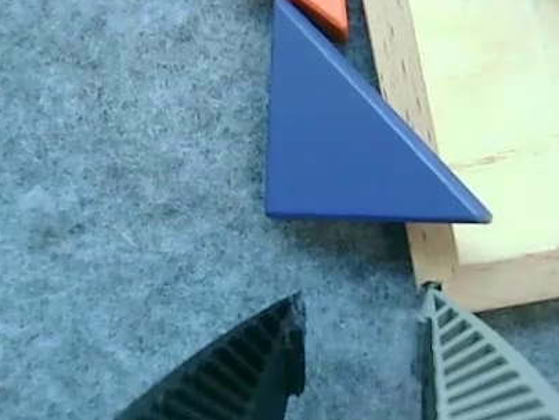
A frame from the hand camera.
Give me the depth of the dark blue triangle located at (334,142).
A. 0.124 m B. 0.076 m
A
Give me the depth of the spot at (406,356).
A. 0.065 m B. 0.131 m
B
Give me the depth of the spot at (79,68).
A. 0.074 m B. 0.151 m
B
Give me the depth of the spot at (457,191).
A. 0.288 m B. 0.111 m C. 0.178 m D. 0.464 m
B
